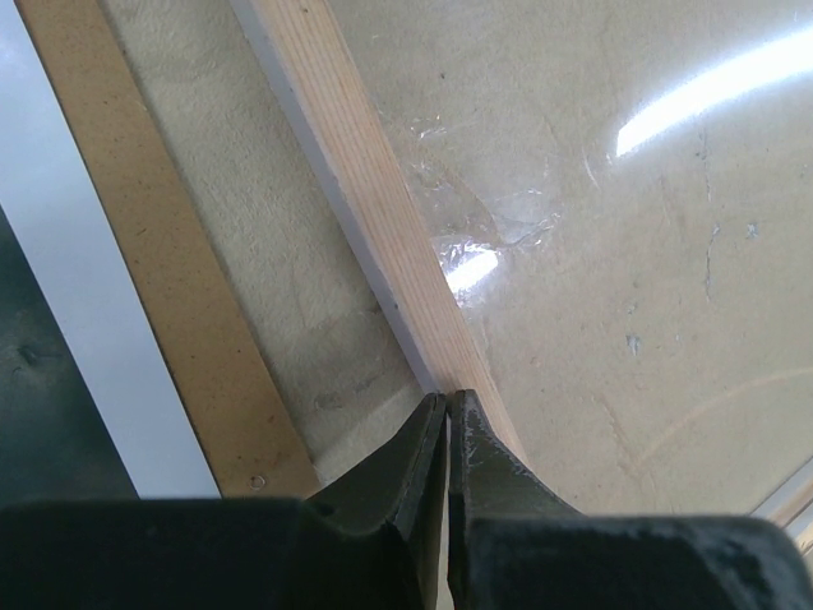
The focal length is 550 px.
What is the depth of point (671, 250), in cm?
20.2
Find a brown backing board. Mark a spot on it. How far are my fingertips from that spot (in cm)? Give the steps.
Where the fingertips would meet: pixel (451, 404), depth: about 14.8 cm
Brown backing board: pixel (248, 437), depth: about 14.2 cm
Ahead = object depth - fingertip depth = 14.2 - 14.8 = -0.6 cm
Right of the fingertips: about -5.2 cm
Down from the fingertips: about 0.8 cm
Distance = sqrt(ahead^2 + right^2 + down^2) = sqrt((-0.6)^2 + (-5.2)^2 + 0.8^2) = 5.3 cm
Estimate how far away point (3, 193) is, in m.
0.109
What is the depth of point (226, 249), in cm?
13.3
